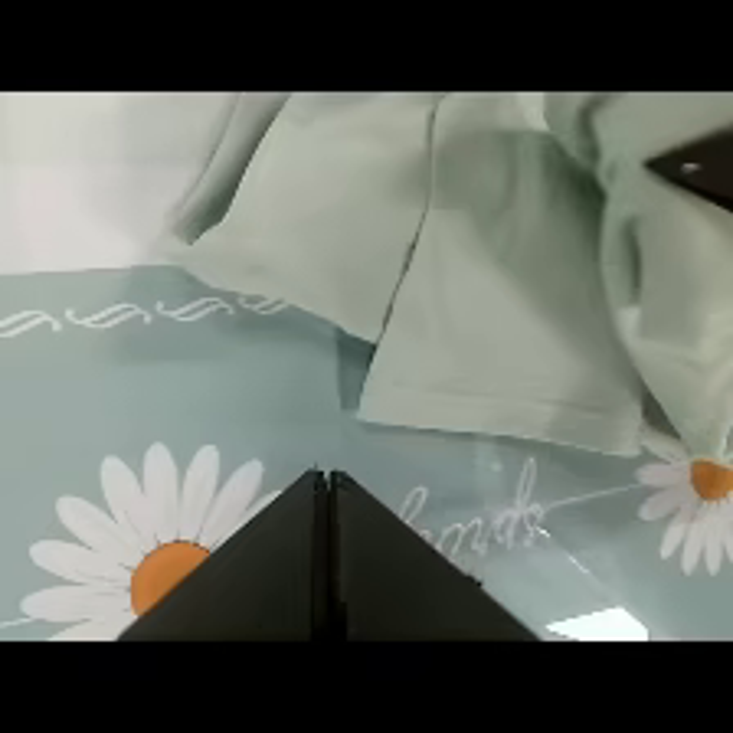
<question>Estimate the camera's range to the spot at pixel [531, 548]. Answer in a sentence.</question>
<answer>From the lens, the spot at pixel [531, 548] is about 40.0 centimetres away.</answer>
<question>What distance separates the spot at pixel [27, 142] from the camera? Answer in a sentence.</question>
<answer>From the look of it, the spot at pixel [27, 142] is 29.2 centimetres from the camera.</answer>
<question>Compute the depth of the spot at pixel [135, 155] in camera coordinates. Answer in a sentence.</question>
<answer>Looking through the camera, the spot at pixel [135, 155] is about 30.8 centimetres away.</answer>
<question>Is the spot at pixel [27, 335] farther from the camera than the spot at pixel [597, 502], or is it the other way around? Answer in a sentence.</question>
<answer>Seen from the camera, of the spot at pixel [27, 335] and the spot at pixel [597, 502] the further one is the spot at pixel [597, 502].</answer>
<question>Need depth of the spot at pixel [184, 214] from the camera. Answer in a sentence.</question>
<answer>The distance between the lens and the spot at pixel [184, 214] is 31.7 centimetres.</answer>
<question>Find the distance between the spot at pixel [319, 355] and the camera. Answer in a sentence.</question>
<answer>Seen from the camera, the spot at pixel [319, 355] lies at a depth of 34.5 centimetres.</answer>
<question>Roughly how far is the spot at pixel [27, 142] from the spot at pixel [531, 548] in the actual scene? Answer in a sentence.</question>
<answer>Taking depth into account, the spot at pixel [27, 142] and the spot at pixel [531, 548] are 29.6 centimetres apart.</answer>
